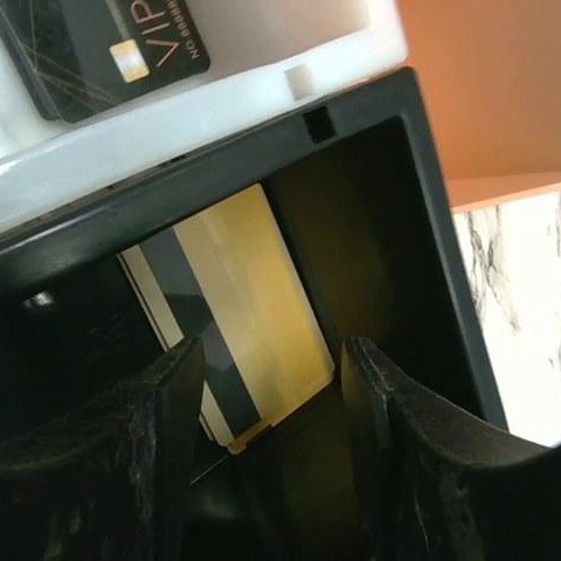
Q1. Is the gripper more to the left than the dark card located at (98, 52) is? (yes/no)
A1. No.

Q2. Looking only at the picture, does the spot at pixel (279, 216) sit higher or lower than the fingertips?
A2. Higher.

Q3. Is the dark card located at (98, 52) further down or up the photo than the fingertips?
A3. Up.

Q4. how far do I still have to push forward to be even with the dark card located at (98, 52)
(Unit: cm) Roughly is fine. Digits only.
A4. 7

